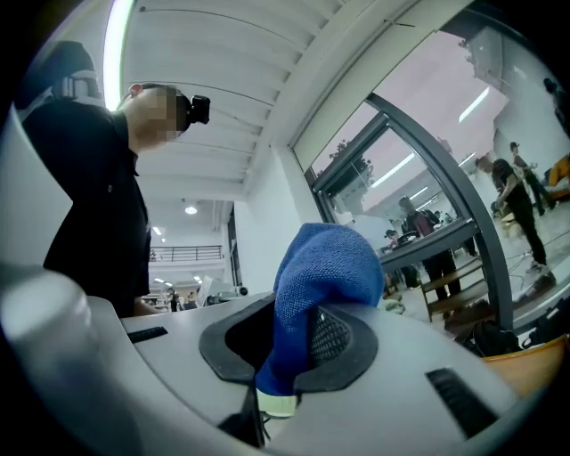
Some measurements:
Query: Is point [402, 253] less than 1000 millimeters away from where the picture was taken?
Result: yes
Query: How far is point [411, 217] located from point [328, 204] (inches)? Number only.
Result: 26.4
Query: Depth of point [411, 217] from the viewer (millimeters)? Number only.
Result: 629
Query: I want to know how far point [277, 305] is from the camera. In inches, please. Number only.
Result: 3.3
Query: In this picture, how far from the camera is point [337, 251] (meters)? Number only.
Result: 0.080
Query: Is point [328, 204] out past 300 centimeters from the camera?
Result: no
